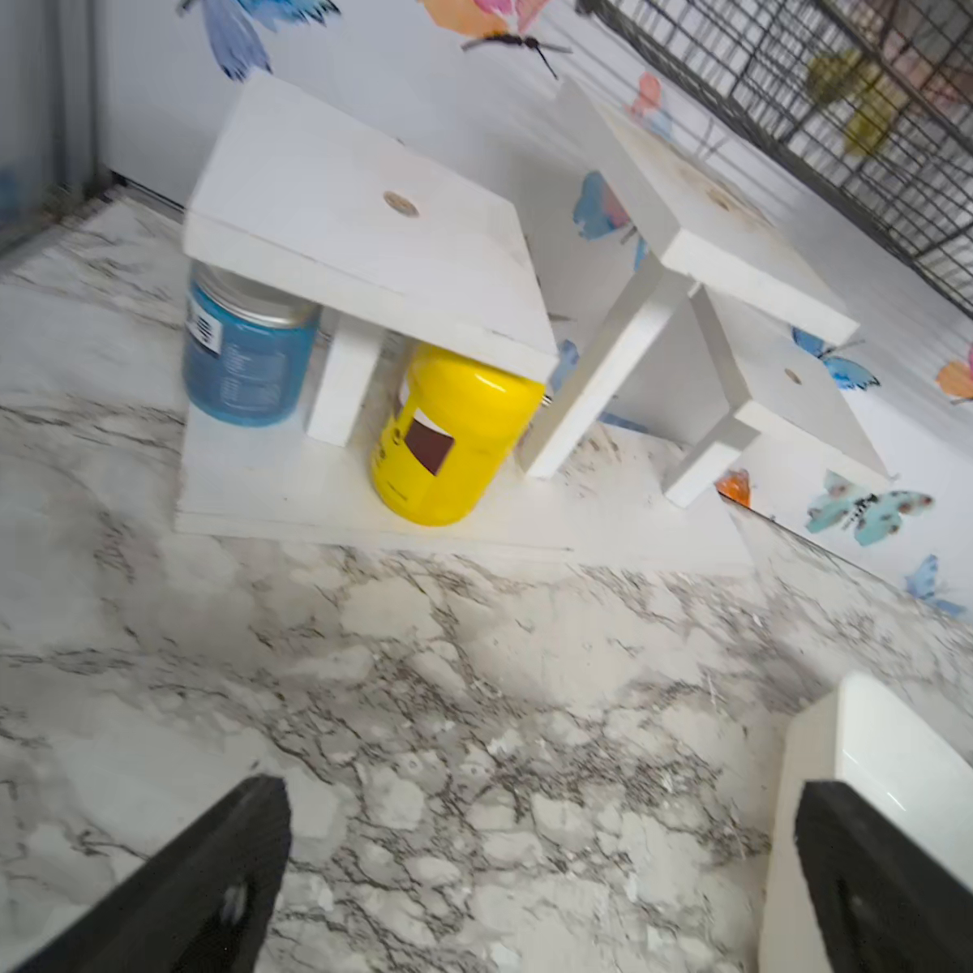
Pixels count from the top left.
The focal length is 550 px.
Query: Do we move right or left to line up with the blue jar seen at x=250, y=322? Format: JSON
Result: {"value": "left"}
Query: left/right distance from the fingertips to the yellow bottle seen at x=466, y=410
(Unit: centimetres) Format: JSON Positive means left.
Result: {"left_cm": 3.8}
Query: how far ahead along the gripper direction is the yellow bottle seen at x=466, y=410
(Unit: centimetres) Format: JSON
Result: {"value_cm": 20.1}
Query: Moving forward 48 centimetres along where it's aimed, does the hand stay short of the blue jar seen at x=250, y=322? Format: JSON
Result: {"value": false}
